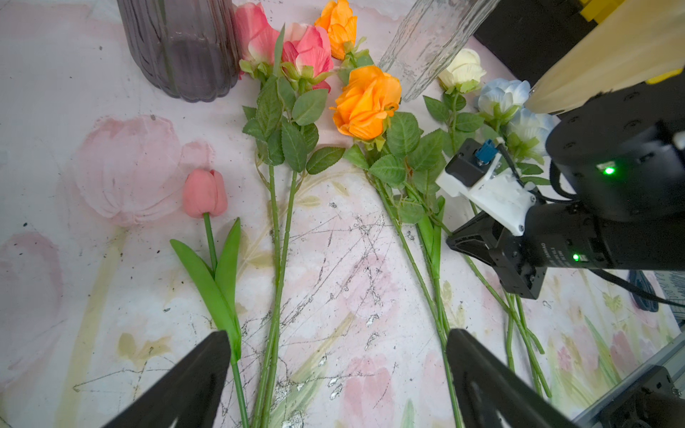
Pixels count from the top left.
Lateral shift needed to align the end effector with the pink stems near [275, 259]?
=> The side offset from the fingertips to the pink stems near [275, 259] works out to 64 mm to the left.
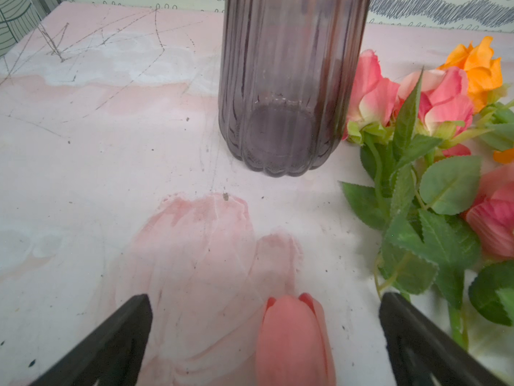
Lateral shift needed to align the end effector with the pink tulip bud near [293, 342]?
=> The side offset from the fingertips to the pink tulip bud near [293, 342] works out to 12 mm to the right.
